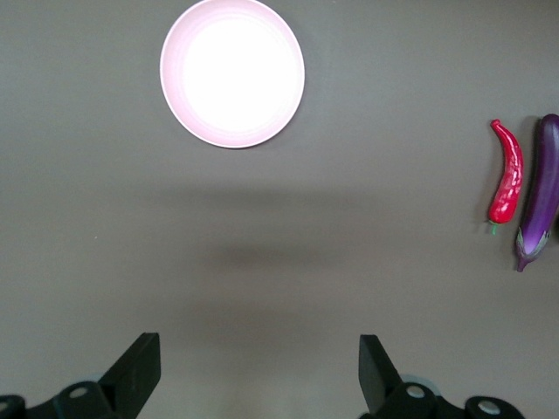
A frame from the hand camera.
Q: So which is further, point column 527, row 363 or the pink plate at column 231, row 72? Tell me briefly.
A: Point column 527, row 363 is more distant.
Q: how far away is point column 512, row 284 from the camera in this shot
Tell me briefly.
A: It's roughly 22.7 inches from the lens.
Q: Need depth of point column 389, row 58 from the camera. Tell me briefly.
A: The camera is 19.2 inches from point column 389, row 58.
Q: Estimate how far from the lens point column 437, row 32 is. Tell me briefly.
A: Point column 437, row 32 sits about 18.9 inches away.
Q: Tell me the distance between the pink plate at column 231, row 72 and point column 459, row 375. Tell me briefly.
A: approx 25.7 inches
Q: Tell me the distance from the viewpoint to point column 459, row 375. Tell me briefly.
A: Estimated at 24.2 inches.
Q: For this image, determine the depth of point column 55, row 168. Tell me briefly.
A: The depth is 20.3 inches.
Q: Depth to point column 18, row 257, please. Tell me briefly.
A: Roughly 21.6 inches from the viewpoint.
